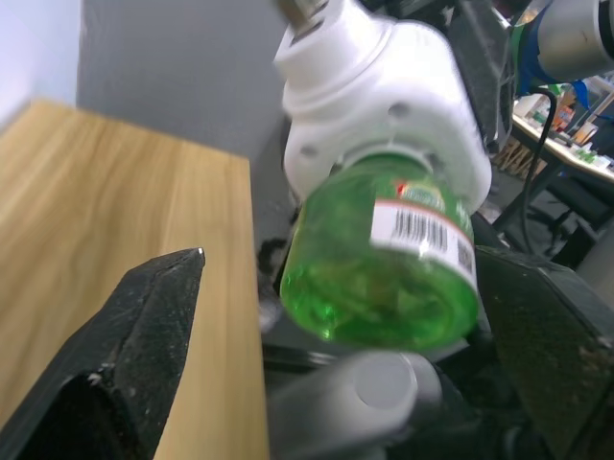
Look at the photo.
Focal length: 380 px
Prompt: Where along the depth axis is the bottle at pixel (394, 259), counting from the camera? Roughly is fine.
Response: 8 cm

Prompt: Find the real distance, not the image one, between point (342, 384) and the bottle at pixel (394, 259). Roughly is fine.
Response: 33 cm

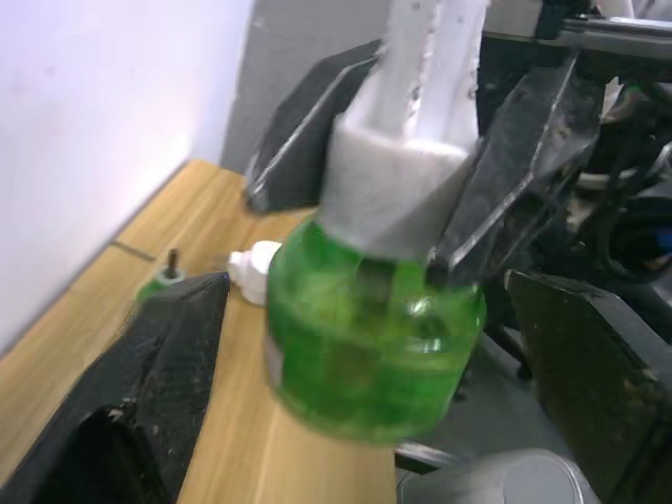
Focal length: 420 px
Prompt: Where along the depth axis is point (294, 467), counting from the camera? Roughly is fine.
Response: 29 cm

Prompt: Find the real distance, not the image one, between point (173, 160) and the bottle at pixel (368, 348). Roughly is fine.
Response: 48 cm

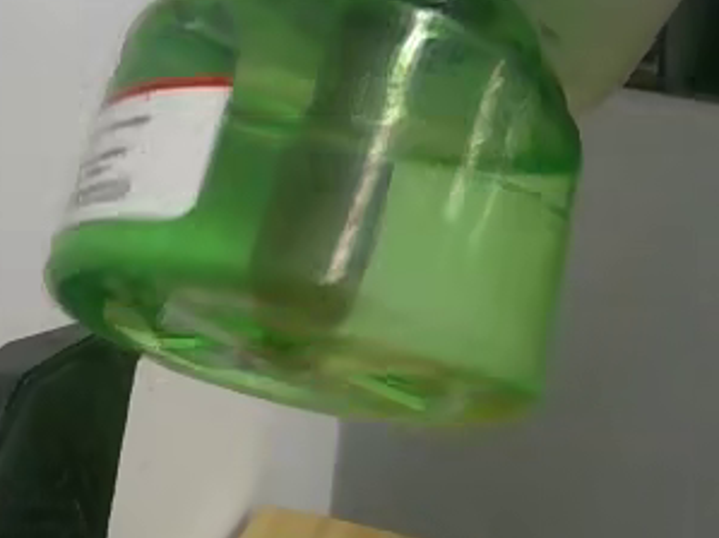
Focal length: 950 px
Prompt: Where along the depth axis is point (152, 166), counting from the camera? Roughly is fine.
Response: 7 cm

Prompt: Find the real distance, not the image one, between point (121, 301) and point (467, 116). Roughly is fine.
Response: 3 cm

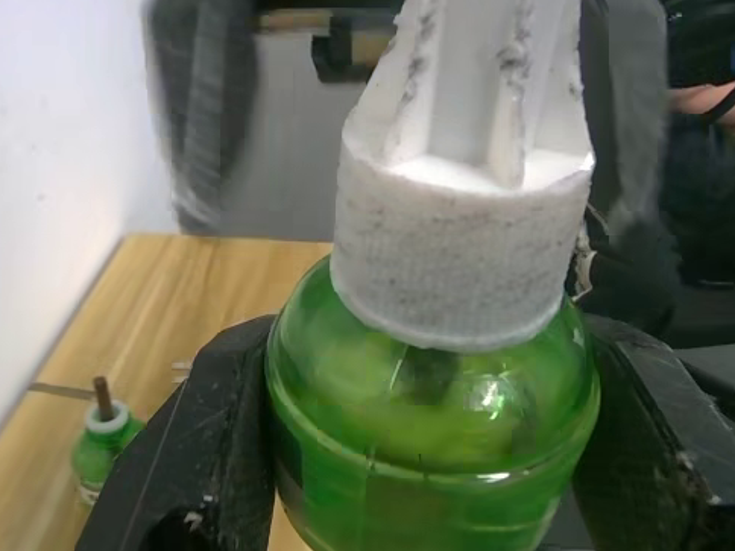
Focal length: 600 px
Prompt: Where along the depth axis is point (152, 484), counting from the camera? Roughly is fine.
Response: 6 cm

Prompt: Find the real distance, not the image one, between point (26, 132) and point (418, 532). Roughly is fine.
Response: 40 cm

